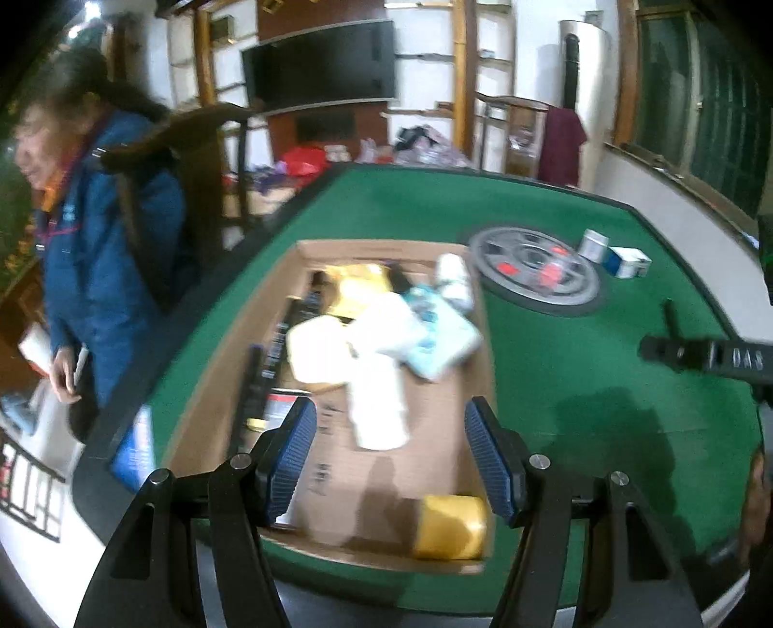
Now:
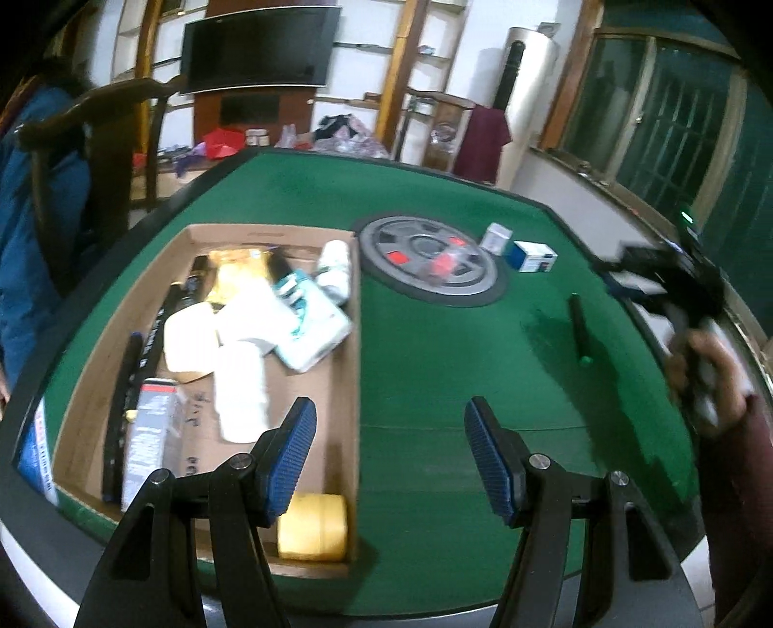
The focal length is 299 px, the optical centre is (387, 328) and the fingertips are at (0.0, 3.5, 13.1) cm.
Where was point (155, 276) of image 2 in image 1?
[271, 291]
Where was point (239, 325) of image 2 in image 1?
[373, 337]
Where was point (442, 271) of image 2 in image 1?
[549, 281]
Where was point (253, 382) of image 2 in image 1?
[390, 391]
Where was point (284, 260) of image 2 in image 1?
[401, 274]
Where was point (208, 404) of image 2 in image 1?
[340, 413]
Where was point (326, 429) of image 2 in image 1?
[457, 436]
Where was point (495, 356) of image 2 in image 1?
[607, 363]
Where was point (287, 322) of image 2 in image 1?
[418, 334]
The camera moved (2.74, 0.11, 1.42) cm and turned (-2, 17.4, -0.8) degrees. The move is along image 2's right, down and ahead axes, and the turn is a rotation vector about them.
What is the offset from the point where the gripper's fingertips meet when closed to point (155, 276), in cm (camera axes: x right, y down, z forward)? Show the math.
In image 1: (271, 291)
Lens distortion: too large to triangulate
Estimated depth ≈ 22.2 cm
Right of the camera ≈ -22.6 cm
Down from the camera ≈ -5.0 cm
Offset = (right, down, depth) - fingertips = (-22.6, -5.0, 22.2) - (0.0, 3.5, 13.1) = (-22.6, -8.5, 9.1) cm
Would the fingertips close on that exact spot? no
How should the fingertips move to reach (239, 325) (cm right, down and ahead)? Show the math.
In image 1: (373, 337)
Lens distortion: too large to triangulate
Estimated depth ≈ 17.6 cm
Right of the camera ≈ -9.5 cm
Down from the camera ≈ -0.2 cm
Offset = (right, down, depth) - fingertips = (-9.5, -0.2, 17.6) - (0.0, 3.5, 13.1) = (-9.5, -3.7, 4.5) cm
Would the fingertips close on that exact spot? no
